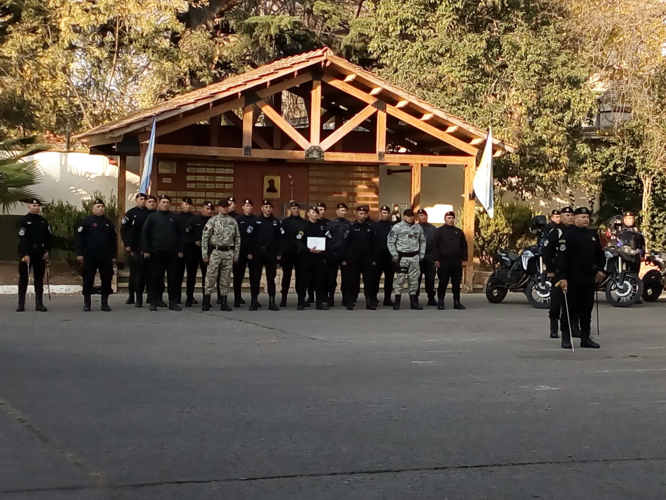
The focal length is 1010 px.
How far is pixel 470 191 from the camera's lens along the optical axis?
2187 centimetres

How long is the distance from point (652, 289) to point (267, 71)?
861 centimetres

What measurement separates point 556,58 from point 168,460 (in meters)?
20.8

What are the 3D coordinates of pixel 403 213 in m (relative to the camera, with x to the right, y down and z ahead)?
(1.57, -0.82, 22.50)

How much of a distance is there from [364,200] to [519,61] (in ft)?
17.0

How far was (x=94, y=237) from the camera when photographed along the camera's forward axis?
606 inches

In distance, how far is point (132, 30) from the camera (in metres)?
24.1

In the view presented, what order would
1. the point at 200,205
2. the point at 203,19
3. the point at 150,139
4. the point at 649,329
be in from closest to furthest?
the point at 649,329 → the point at 150,139 → the point at 200,205 → the point at 203,19

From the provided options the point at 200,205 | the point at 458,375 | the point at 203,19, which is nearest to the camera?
the point at 458,375

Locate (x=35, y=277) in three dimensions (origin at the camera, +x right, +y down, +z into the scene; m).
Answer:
(-4.44, 0.41, 15.14)

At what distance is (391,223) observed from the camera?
17.6m

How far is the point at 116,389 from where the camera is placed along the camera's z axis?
8525 millimetres

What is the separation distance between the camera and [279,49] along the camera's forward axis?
91.0ft

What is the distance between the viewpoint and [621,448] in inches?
266

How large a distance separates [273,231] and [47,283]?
408 cm

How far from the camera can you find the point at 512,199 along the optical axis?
2768 cm

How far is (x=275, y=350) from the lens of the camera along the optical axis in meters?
11.2

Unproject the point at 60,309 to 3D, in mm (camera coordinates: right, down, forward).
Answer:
(-4210, 914, 15651)

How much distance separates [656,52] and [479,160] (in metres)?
5.13

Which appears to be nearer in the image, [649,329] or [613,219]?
[649,329]

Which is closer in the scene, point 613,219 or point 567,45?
point 613,219

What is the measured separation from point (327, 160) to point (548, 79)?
6.98 m

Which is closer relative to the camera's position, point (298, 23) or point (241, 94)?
point (241, 94)
